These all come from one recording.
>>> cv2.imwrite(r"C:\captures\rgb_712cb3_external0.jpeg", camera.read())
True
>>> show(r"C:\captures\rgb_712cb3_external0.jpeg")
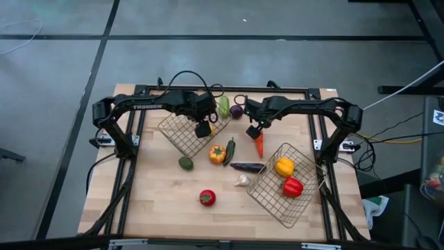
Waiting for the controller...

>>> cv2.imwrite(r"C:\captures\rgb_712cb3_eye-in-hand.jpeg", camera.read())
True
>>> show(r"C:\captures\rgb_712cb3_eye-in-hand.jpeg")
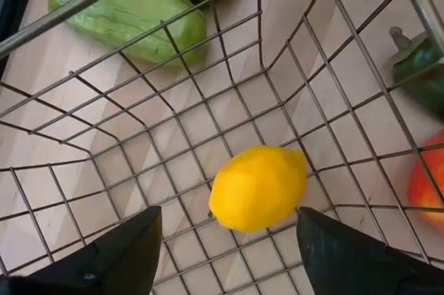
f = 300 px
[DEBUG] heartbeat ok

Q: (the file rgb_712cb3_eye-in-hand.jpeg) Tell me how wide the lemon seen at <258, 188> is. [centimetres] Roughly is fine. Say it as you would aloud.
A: Six centimetres
